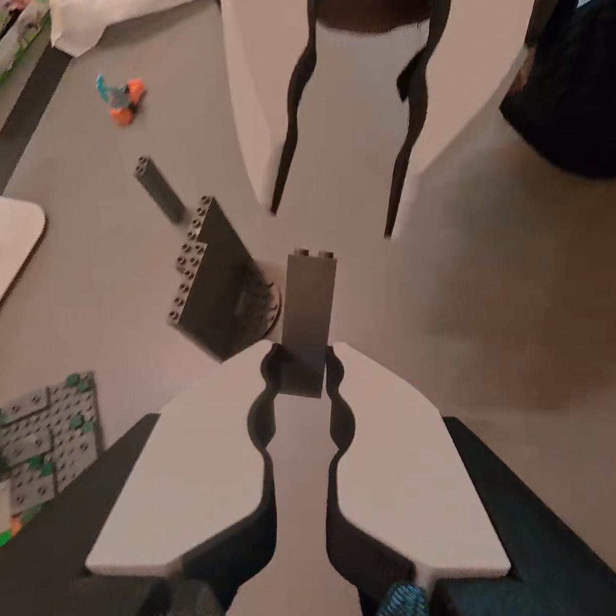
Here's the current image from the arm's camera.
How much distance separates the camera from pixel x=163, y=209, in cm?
About 32.0 centimeters

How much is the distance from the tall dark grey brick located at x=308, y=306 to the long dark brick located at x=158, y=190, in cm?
About 21.6 centimeters

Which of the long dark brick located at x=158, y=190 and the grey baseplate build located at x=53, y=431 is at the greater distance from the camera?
The long dark brick

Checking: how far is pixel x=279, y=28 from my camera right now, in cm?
About 11.9 centimeters

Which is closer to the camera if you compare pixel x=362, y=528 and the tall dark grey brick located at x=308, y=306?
Pixel x=362, y=528

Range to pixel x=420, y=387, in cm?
About 22.6 centimeters

